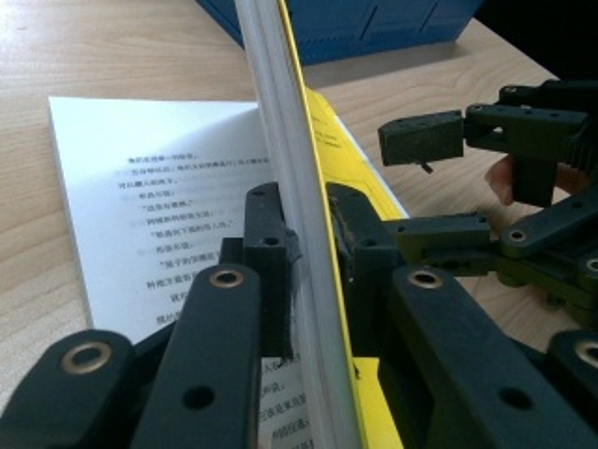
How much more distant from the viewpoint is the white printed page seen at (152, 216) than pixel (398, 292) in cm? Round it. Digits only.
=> 9
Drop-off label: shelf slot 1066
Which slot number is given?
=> Slot 1066
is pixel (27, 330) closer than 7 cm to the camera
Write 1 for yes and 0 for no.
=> 0
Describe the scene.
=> Dark jaws hold a thin stack of white pages with a yellow cover, upright and edge-on. Behind it, a printed white page and a yellow sheet lie on a light wooden table. A blue object stands at the back, and another dark mechanism with a person's fingers is on the right.
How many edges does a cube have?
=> A cube has 12 edges.
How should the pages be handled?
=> Gently, without creasing or tearing them
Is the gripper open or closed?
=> It is closed on the upright stack of pages, with the jaws kept apart by its thickness.
